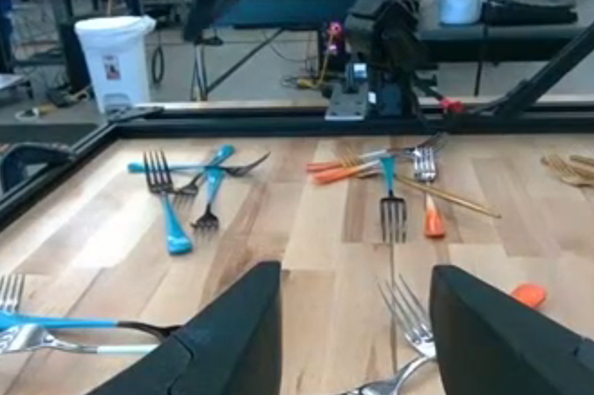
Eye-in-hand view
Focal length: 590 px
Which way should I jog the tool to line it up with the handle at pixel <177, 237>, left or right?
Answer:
left
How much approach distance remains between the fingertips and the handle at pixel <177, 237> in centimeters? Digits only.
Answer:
36.1
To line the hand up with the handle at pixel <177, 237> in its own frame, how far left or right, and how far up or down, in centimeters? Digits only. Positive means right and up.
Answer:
(-12.1, -15.8)
